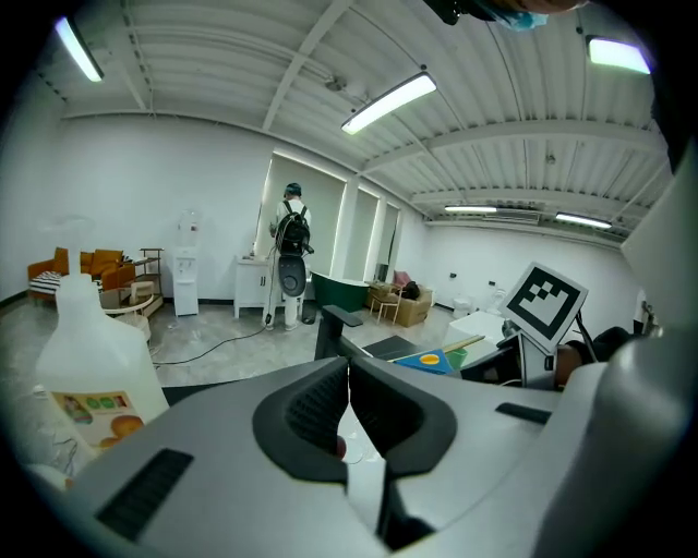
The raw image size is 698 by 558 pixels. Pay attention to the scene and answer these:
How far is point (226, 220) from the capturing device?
2.173 meters

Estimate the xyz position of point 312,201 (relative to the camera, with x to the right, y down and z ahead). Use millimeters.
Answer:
(-737, -1504, 3094)

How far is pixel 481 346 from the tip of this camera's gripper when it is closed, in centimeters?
195.5

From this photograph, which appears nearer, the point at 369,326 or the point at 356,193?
the point at 369,326

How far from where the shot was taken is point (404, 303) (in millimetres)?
3056

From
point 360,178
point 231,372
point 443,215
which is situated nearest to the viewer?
point 231,372

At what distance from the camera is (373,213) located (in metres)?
4.139

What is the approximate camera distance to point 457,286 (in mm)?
4616

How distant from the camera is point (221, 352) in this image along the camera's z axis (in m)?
1.364

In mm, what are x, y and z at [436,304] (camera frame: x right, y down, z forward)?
(2922, 962, 5087)

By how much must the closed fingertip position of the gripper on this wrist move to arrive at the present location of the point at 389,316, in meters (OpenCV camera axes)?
(0.822, 0.782, 3.153)

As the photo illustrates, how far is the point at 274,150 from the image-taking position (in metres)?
2.369

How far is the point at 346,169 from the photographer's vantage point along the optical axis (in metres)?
3.287

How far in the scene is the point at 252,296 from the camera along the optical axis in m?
2.207

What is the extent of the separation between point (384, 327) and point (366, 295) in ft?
3.184

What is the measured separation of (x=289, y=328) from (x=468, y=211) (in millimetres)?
5370

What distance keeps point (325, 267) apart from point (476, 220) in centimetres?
453.4

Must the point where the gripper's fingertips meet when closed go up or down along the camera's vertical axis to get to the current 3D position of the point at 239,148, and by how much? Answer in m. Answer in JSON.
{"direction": "up", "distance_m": 2.131}

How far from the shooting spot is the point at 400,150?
7.944 ft

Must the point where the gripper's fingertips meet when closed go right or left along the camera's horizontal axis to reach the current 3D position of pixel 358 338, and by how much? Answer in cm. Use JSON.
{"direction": "right", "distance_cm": 12.3}

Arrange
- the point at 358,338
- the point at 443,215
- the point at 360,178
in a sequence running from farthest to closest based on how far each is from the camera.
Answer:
the point at 443,215 → the point at 360,178 → the point at 358,338

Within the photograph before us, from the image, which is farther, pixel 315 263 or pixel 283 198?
pixel 315 263

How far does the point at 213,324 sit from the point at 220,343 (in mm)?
467

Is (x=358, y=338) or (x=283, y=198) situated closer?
(x=358, y=338)

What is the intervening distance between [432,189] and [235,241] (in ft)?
14.718

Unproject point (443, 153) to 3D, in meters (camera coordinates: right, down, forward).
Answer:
(1.614, -2.116, 2.215)

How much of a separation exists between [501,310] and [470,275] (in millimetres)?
1351
